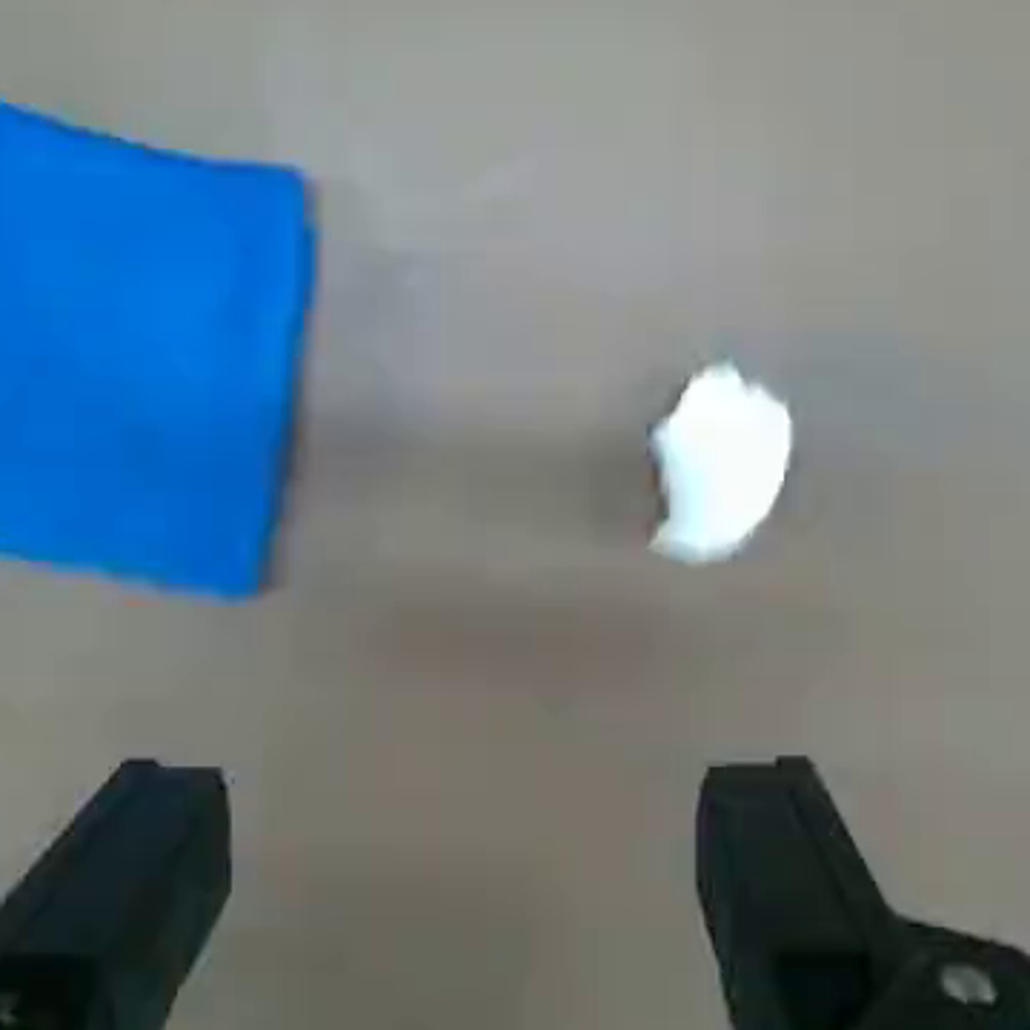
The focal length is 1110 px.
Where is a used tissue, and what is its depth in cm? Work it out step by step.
Position in the image: (719, 467)
Endpoints: (653, 550), (768, 390)
Apparent size = √((768 - 653)² + (550 - 390)²) = 197 px
Real size ≈ 8.7 cm
Depth = focal length · real size / apparent size = 1110 · 8.7 / 197 = 49.0 cm
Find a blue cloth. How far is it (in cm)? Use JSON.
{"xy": [64, 336], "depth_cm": 45.6}
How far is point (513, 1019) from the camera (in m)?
0.524
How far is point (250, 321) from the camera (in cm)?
46.0
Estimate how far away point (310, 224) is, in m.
0.469
